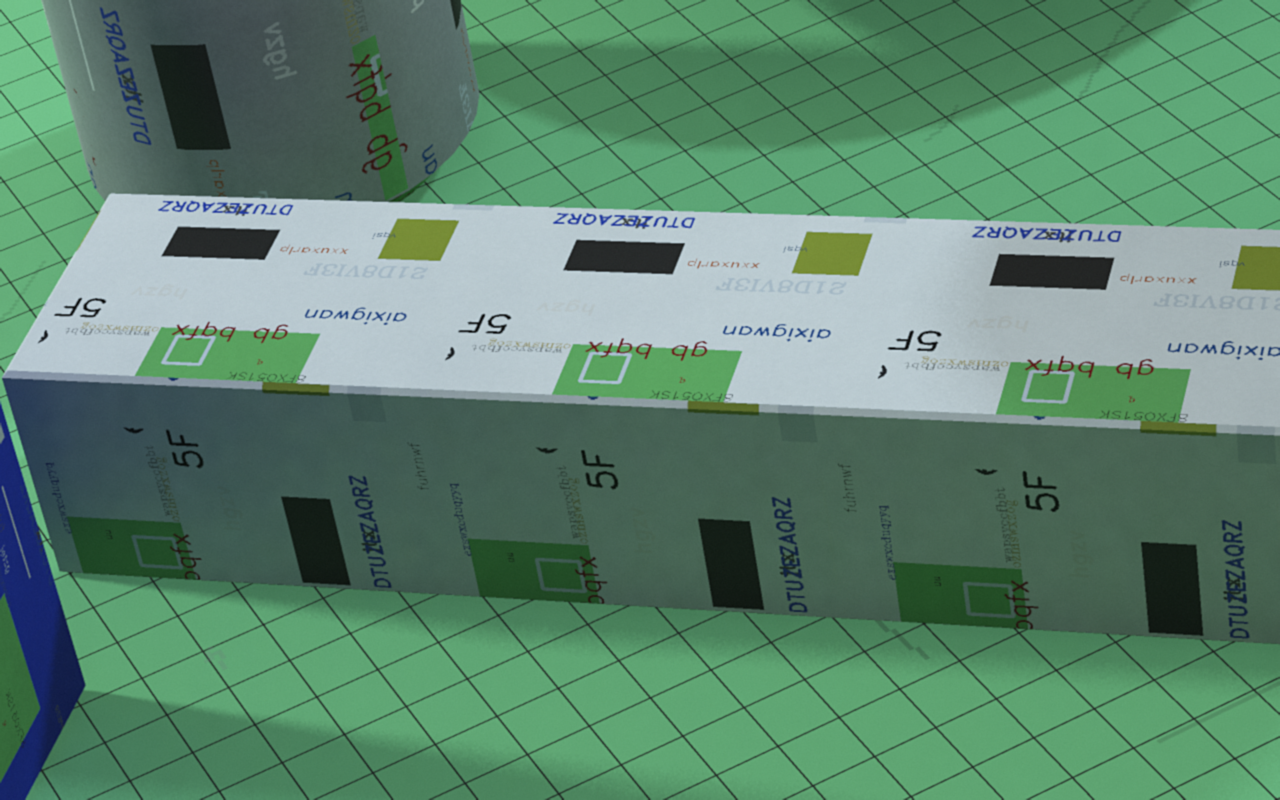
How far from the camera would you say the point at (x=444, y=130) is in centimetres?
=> I'd estimate 67.4 centimeters.
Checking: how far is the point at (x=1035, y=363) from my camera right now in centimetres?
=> Close to 55.7 centimeters.
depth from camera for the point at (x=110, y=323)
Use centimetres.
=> 59.6 centimeters.
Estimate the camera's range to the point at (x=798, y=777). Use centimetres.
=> It's roughly 55.5 centimeters from the lens.
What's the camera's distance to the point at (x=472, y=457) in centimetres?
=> It's 57.7 centimeters away.
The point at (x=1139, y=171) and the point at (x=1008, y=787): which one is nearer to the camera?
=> The point at (x=1008, y=787), I think.
